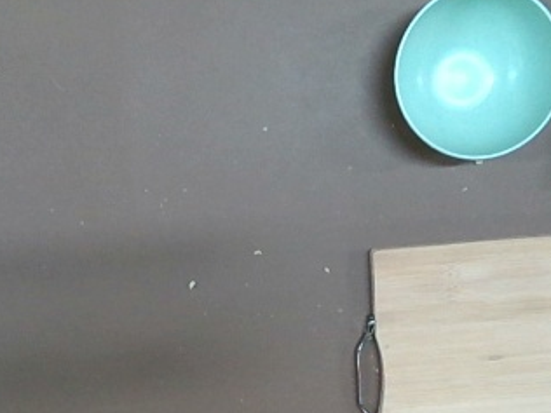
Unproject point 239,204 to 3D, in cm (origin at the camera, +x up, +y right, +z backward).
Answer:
(0.0, -3.2, -60.3)

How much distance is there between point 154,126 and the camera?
59.6 centimetres

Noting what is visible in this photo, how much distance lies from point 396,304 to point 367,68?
0.205 meters

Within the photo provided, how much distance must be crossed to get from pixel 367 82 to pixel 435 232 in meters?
0.144

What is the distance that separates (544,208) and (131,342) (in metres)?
0.391

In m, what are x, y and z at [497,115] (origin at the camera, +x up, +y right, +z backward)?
(0.073, 0.184, -0.581)

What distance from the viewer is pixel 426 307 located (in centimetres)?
60.1

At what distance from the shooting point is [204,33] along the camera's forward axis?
59.1cm

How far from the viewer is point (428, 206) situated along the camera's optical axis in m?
0.607

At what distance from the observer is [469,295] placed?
1.973ft

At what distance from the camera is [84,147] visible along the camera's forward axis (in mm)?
597

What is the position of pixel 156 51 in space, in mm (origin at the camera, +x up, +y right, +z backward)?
(131, -102, -591)

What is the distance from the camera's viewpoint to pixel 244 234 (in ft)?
1.987

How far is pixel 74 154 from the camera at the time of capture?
23.51 inches

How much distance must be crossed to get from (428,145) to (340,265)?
0.129 meters

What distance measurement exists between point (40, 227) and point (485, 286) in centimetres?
40.1

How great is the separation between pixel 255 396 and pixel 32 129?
31.4cm

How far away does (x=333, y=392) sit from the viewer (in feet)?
2.031
